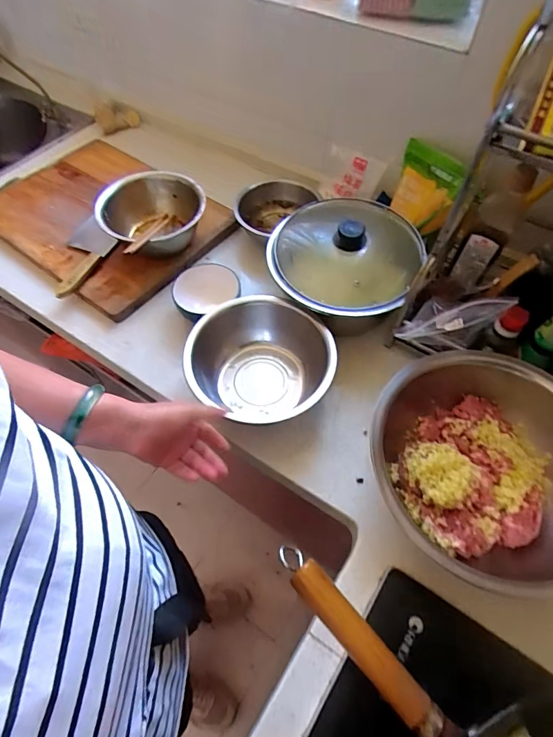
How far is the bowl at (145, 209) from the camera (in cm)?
78.4
